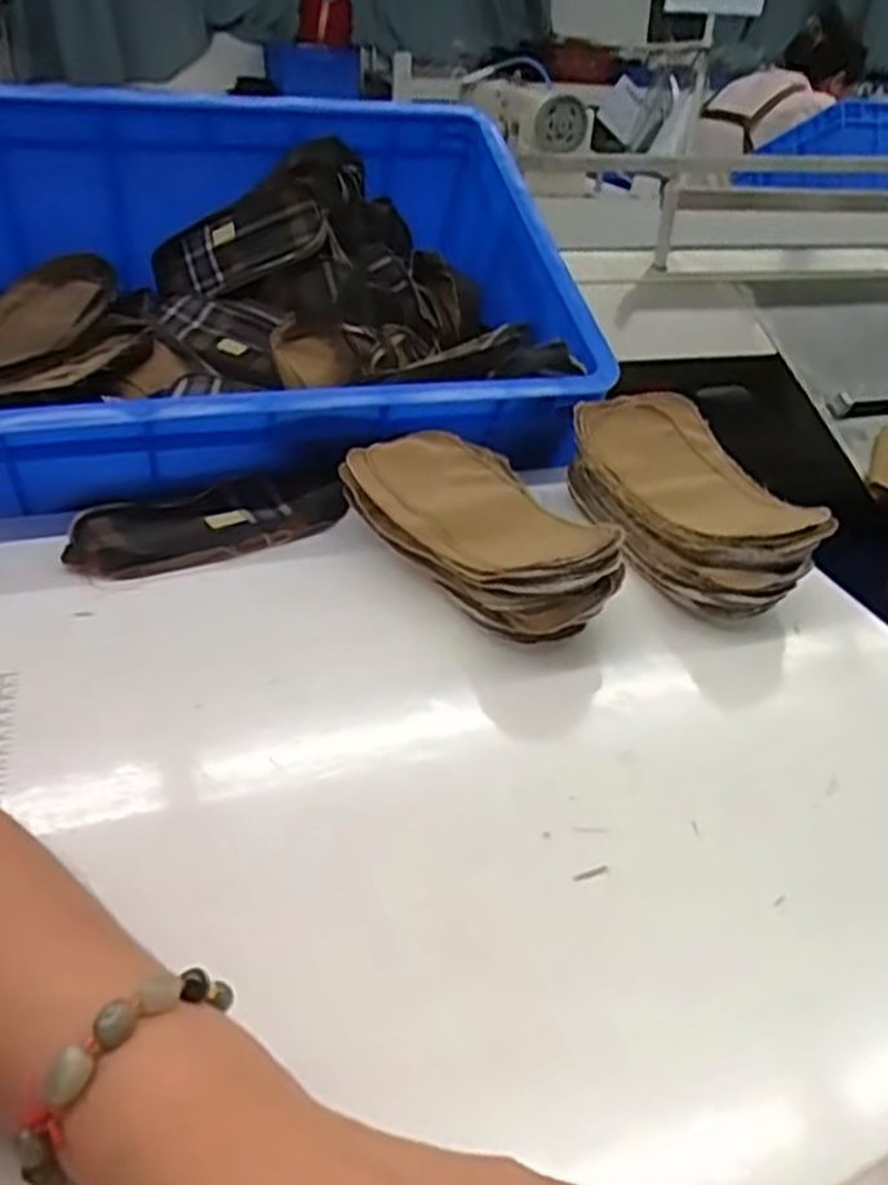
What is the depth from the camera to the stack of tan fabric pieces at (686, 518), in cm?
57.3
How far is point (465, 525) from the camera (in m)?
0.507
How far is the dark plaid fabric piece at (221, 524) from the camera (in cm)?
56.9
